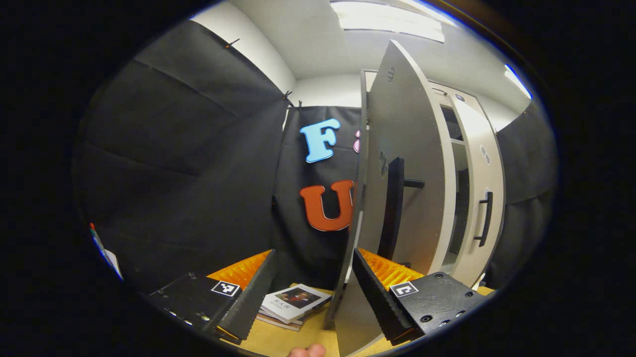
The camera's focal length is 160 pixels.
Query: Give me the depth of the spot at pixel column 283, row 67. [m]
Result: 1.486
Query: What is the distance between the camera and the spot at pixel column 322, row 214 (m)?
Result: 0.886
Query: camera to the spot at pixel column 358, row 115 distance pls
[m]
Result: 0.992
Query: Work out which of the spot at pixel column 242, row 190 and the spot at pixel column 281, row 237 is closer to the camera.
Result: spot at pixel column 242, row 190
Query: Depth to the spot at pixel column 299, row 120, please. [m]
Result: 1.063
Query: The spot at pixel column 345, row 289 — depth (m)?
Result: 0.316
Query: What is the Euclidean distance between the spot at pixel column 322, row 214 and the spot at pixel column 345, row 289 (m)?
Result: 0.580
